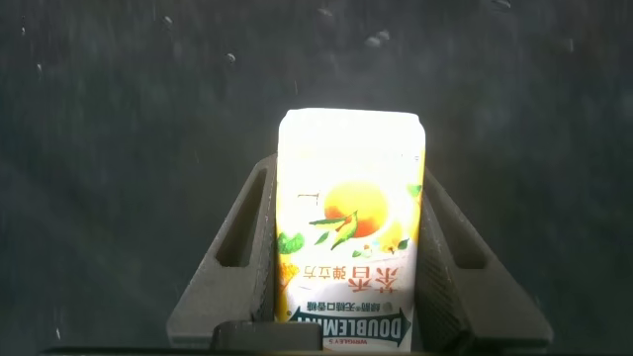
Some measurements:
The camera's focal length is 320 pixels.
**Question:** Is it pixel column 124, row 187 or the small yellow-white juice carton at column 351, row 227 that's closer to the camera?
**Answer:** It looks like the small yellow-white juice carton at column 351, row 227 is nearer.

